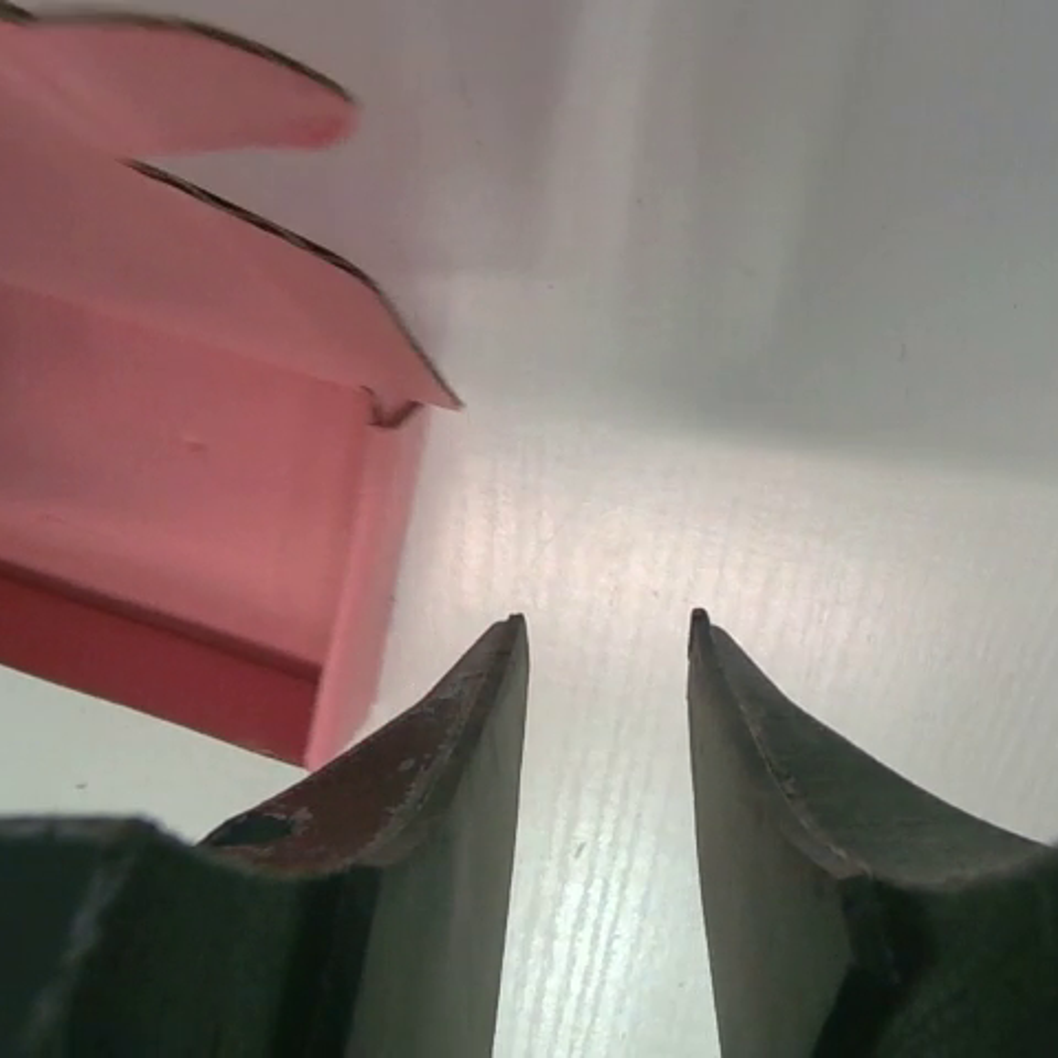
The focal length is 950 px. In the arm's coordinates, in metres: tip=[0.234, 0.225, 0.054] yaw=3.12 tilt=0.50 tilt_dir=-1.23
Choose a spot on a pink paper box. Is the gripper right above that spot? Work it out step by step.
Pink paper box: at (157, 369)
Spot straight below the gripper: (651, 516)
Offset right in the image ≈ -0.106 m
Offset up in the image ≈ 0.024 m
Image right, in the arm's axes = (cos(yaw), sin(yaw)) = (cos(3.12), sin(3.12)) = (-1.000, 0.022)
Image up, in the arm's axes = (-sin(yaw), cos(yaw)) = (-0.022, -1.000)
Move = offset right * image right + offset up * image up = -0.106 * (-1.000, 0.022) + 0.024 * (-0.022, -1.000) = (0.105, -0.026) m
New position = tip + move = (0.234, 0.225) + (0.105, -0.026) = (0.339, 0.199) m
Length of the move = sqrt(0.105^2 + (-0.026)^2) = 0.108 m
Lined up (within 0.02 m)? 0.108 >= 0.02, so no
